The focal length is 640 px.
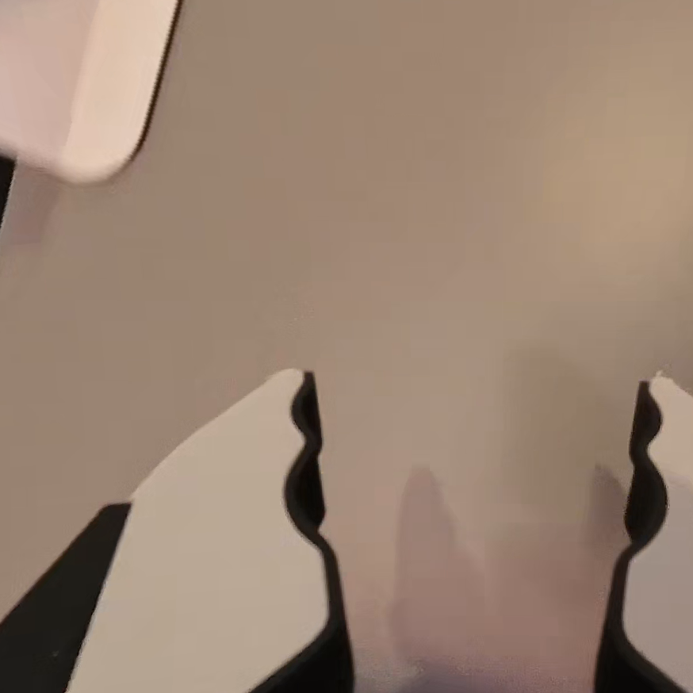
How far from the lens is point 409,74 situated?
11.25 inches

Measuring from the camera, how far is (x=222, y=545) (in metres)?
0.085

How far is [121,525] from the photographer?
91 mm

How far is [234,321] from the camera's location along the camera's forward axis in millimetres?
315

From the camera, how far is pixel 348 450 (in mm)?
293

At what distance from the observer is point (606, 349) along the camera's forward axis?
0.251 metres

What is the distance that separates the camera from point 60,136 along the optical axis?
0.344m

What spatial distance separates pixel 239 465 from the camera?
100mm

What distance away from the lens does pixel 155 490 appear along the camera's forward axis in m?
0.097
